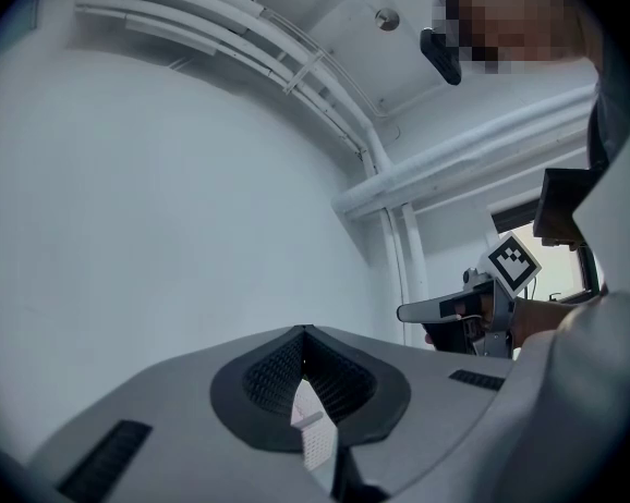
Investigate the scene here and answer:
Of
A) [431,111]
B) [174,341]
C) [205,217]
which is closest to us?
[174,341]

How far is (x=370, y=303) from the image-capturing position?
4.742ft

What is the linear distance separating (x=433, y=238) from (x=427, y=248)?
0.094m

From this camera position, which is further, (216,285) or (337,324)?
(337,324)

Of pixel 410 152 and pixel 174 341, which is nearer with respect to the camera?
pixel 174 341

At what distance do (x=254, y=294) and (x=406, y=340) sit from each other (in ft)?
3.728

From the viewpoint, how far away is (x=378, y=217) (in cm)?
153.1

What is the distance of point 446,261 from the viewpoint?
44.12 inches

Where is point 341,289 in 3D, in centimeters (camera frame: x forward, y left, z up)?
(119.0, -19.7, -27.7)

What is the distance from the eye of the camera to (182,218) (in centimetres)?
55.1

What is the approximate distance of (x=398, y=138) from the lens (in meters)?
1.382

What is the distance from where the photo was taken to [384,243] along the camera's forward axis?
1.522m

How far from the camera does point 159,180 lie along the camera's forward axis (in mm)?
490

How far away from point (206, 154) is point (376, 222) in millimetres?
1519

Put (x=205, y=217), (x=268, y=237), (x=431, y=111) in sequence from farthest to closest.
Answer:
(x=431, y=111) → (x=268, y=237) → (x=205, y=217)

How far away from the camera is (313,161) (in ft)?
4.322

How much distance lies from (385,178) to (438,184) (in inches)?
16.05

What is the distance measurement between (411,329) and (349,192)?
1173mm

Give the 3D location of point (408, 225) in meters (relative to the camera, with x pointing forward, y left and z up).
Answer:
(1.208, -0.739, 0.197)

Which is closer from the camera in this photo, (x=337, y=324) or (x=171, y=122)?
(x=171, y=122)

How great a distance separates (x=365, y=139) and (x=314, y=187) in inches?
34.99

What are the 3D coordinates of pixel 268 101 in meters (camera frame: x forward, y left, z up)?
(1.090, 0.388, 1.314)

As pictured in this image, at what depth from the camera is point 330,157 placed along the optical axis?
1.566 m
